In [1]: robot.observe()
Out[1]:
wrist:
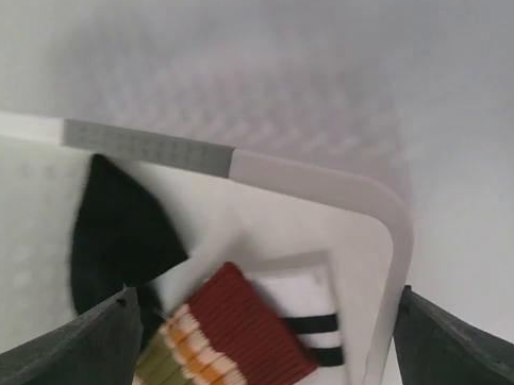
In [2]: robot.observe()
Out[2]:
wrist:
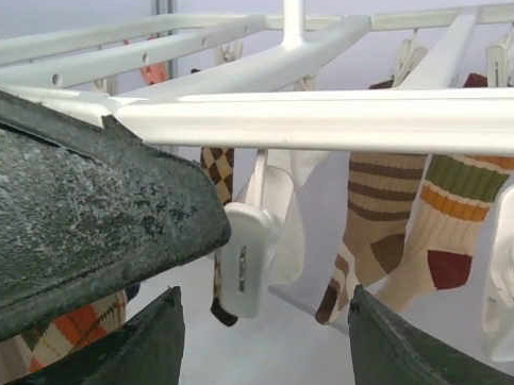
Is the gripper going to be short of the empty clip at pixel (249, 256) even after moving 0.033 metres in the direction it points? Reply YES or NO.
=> NO
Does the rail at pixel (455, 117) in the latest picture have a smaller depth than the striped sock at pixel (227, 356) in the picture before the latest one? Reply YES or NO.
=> YES
